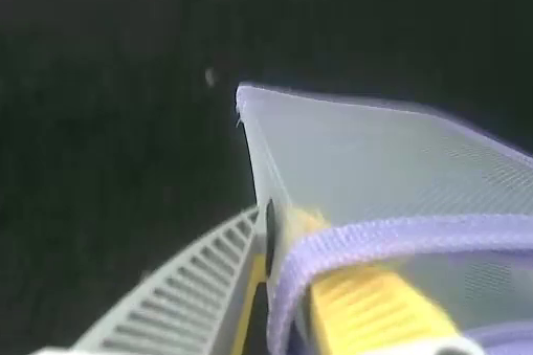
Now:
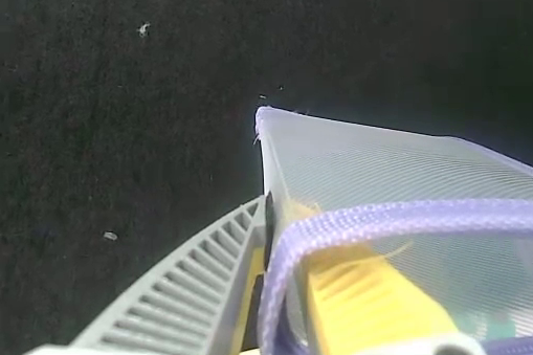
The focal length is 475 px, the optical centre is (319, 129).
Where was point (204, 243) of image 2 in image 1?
on the gripper
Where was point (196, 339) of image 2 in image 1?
on the gripper
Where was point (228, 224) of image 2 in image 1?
on the gripper
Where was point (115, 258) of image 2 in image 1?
hidden
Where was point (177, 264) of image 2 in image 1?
on the gripper
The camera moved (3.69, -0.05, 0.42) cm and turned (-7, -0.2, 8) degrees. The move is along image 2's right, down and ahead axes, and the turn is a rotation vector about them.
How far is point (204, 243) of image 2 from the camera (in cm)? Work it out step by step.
In image 1: it moves with the camera, so can't triangulate
Depth ≈ 10.9 cm
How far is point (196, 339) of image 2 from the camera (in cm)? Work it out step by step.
In image 1: it moves with the camera, so can't triangulate
Depth ≈ 8.1 cm
